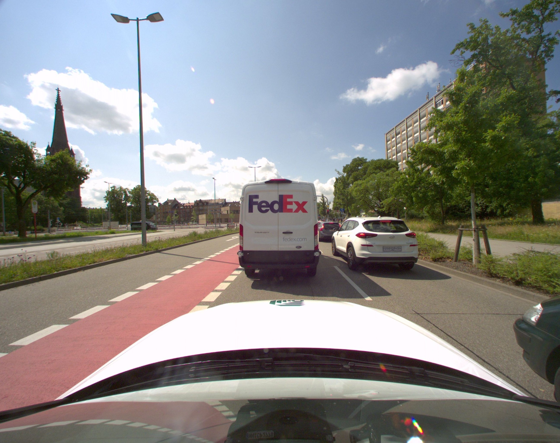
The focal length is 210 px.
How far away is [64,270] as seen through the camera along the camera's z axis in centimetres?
620

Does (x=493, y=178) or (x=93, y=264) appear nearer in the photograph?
(x=93, y=264)

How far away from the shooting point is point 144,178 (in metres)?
11.4

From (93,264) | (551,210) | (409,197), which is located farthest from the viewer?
(551,210)

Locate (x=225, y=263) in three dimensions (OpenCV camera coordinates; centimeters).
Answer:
(-212, 154, 758)

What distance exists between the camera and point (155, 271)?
6.44 meters

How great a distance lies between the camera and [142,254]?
30.9 ft

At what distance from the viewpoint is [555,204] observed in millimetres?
19551

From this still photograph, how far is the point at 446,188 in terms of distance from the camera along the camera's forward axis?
633 cm

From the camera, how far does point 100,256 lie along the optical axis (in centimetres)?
825

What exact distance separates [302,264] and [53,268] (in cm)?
738

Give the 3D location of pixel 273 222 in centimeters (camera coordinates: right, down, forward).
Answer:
(-24, 6, 509)

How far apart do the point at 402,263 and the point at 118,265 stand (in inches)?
370

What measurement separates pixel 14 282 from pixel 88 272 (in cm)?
157

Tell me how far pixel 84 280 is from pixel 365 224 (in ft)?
25.7

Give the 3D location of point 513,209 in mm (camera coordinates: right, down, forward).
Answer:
(24673, -1165, 22507)

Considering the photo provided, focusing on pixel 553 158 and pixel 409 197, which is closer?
pixel 553 158

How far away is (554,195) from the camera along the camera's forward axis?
12.7m

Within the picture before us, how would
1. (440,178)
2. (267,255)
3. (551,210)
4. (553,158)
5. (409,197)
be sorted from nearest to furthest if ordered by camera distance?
(267,255)
(440,178)
(553,158)
(409,197)
(551,210)

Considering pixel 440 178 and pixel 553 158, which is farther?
pixel 553 158

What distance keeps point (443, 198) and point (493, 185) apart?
10.2 ft

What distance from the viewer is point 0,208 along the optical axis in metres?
71.9

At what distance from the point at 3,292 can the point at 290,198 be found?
668 centimetres
